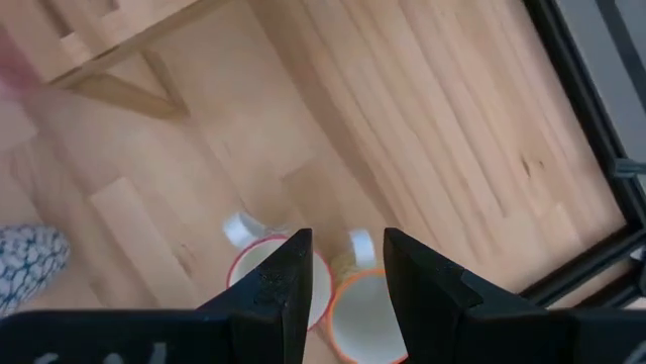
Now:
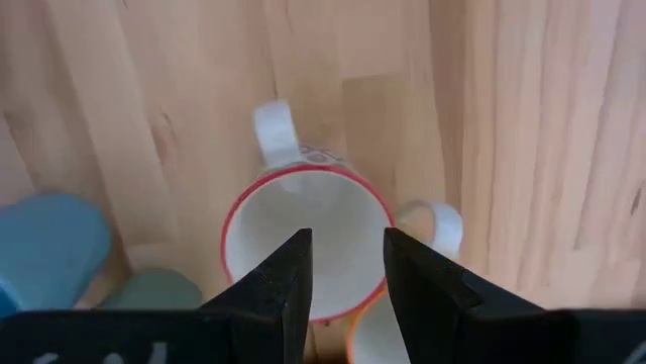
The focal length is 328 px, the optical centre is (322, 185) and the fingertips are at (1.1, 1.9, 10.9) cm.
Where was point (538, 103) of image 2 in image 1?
[412, 132]
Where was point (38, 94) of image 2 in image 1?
[105, 264]
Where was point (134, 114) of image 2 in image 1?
[165, 253]
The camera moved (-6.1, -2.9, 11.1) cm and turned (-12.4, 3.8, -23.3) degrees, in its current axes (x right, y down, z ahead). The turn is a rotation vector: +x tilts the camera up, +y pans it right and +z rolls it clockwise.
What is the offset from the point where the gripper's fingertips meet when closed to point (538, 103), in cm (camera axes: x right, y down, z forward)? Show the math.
Match in image 1: (412, 132)
Lens distortion: small
Without the rotation = (412, 132) rotated by (12.4, -3.8, 23.3) degrees = (422, 97)
Parallax in x = 422 - 538 = -116 px
Pixels from centre = 422 - 322 = 100 px
Depth = (focal length * move right - pixels from centre * move ahead) / parallax = (328 * (-6.1) - 100 * 11.1) / (-116) = (-2000.8 - 1110) / (-116) = -3110.8 / (-116) = 26.8 cm
Right of the camera ≈ 17.9 cm
Down from the camera ≈ -6.7 cm
From the fingertips = (right, down, depth) - fingertips = (17.9, -6.7, 26.8) - (1.1, 1.9, 10.9) = (16.8, -8.6, 15.9) cm
Between the fingers? no
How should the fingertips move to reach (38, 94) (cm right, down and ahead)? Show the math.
Match in image 1: (105, 264)
Lens distortion: small
Without the rotation = (105, 264) rotated by (12.4, -3.8, 23.3) degrees = (73, 95)
Parallax in x = 73 - 38 = 35 px
Pixels from centre = 73 - 322 = -249 px
Depth = (focal length * move right - pixels from centre * move ahead) / parallax = (328 * (-6.1) - (-249) * 11.1) / 35 = (-2000.8 - (-2763.9)) / 35 = 763.1 / 35 = 21.8 cm
Right of the camera ≈ -19.1 cm
Down from the camera ≈ -6.1 cm
From the fingertips = (right, down, depth) - fingertips = (-19.1, -6.1, 21.8) - (1.1, 1.9, 10.9) = (-20.2, -8.0, 10.9) cm
Between the fingers? no
